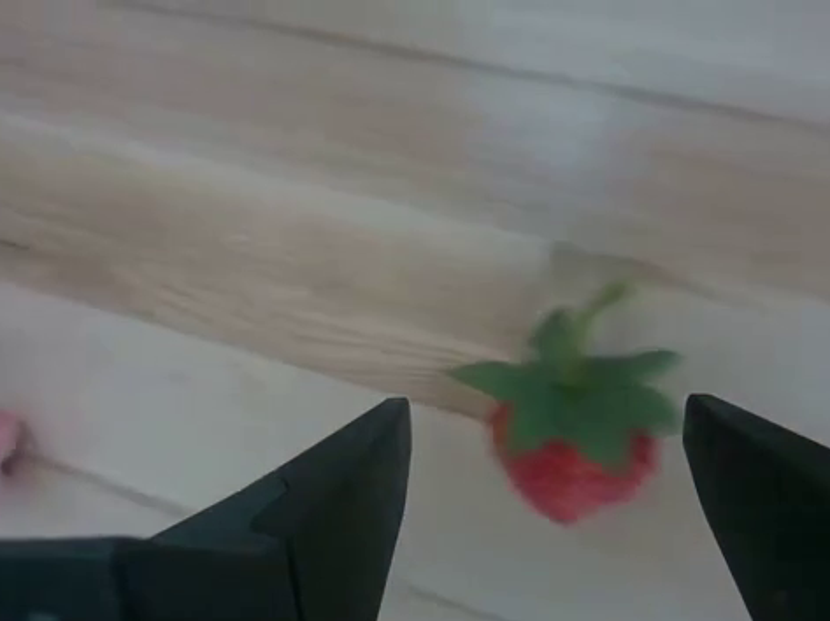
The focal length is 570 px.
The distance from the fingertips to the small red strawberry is 1.2 centimeters.
